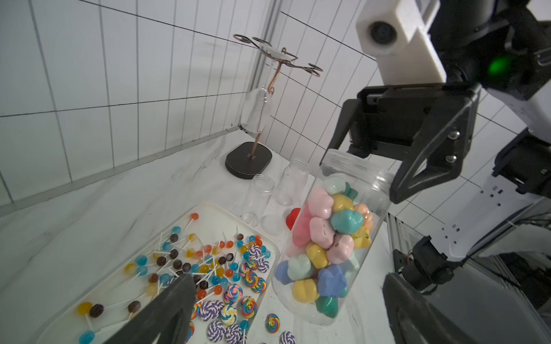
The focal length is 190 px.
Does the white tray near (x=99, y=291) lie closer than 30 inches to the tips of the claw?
Yes
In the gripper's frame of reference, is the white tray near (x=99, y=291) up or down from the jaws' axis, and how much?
6.9 inches down
